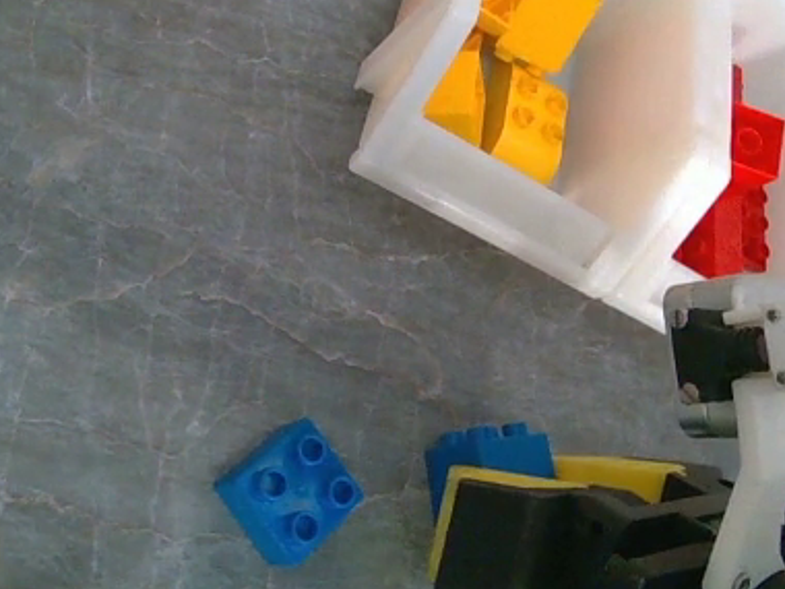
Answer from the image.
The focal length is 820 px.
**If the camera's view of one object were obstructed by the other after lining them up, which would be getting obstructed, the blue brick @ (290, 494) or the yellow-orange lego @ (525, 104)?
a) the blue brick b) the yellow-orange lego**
b) the yellow-orange lego

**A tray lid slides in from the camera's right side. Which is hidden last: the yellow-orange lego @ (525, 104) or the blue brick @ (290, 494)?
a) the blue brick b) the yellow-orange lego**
a) the blue brick

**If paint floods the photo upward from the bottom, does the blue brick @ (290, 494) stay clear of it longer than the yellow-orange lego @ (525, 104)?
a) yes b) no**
b) no

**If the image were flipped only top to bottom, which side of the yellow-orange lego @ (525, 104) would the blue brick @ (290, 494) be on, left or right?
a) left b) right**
a) left

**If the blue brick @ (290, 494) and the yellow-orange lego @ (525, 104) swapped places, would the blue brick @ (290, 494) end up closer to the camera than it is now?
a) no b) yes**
a) no

